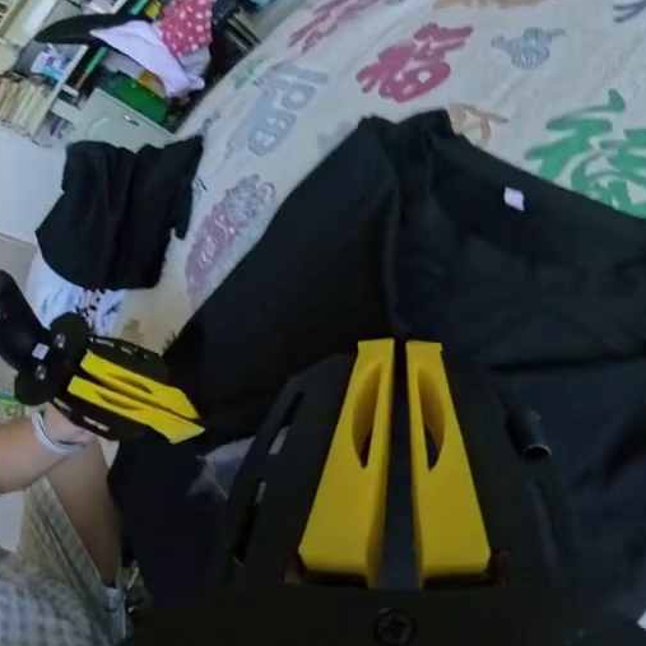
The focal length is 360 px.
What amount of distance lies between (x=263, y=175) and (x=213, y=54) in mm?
881

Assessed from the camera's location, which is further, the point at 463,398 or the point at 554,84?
the point at 554,84

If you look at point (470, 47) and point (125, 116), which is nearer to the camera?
point (470, 47)

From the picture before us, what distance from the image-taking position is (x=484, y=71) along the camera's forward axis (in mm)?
239

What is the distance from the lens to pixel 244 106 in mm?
505

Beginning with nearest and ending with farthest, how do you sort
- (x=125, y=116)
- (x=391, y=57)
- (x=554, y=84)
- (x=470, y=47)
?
(x=554, y=84)
(x=470, y=47)
(x=391, y=57)
(x=125, y=116)

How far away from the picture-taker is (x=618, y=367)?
13.0 cm

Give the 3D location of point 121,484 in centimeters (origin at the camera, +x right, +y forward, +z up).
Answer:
(-28.4, 42.6, -20.8)

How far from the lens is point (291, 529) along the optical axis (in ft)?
0.207

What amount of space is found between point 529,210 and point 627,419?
0.129 meters

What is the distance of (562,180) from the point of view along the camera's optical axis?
0.174m

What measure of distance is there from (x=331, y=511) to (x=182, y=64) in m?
1.192

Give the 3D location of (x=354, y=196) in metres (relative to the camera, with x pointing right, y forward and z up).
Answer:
(0.022, 0.265, 0.096)

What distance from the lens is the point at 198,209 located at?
0.467m

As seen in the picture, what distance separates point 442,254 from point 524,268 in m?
0.049

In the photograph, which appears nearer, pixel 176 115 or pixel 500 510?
pixel 500 510

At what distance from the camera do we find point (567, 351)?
0.483 feet

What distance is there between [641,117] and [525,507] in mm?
252

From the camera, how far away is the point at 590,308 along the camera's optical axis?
144 millimetres

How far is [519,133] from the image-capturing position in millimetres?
202

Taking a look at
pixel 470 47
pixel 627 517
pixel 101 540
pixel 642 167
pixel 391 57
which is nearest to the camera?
pixel 627 517

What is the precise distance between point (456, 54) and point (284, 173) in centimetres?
20.5

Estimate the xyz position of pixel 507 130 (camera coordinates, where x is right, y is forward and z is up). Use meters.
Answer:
(0.122, 0.209, 0.139)
